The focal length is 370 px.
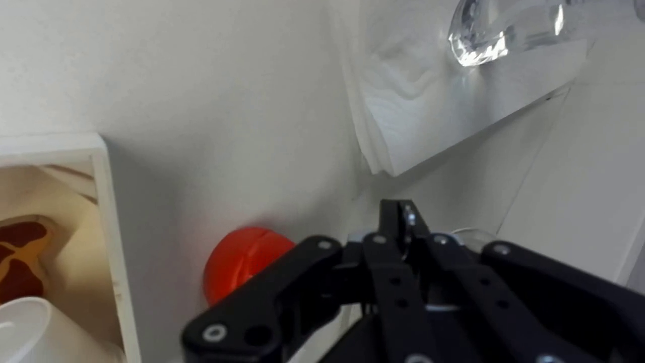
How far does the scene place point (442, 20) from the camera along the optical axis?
26.7 cm

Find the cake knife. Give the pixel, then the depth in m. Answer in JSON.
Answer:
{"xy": [411, 217], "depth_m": 0.147}

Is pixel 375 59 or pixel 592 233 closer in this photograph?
pixel 375 59

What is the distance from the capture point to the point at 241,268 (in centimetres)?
17.4

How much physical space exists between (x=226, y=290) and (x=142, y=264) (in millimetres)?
48

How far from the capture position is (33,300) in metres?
0.144

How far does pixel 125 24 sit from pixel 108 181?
0.285ft

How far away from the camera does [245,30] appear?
0.196m

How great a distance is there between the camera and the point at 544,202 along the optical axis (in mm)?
351

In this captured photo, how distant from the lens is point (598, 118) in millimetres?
356

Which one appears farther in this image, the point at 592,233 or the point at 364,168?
the point at 592,233

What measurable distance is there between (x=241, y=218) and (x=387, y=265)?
0.416 feet

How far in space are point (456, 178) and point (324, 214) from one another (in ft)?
0.442

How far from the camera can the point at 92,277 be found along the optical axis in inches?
6.91

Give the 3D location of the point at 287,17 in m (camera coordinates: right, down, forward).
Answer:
(-0.021, -0.093, 0.207)

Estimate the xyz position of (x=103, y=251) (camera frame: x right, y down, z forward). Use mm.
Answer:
(-106, 33, 176)

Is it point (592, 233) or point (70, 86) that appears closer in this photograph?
point (70, 86)

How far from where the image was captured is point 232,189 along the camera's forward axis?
0.682 feet
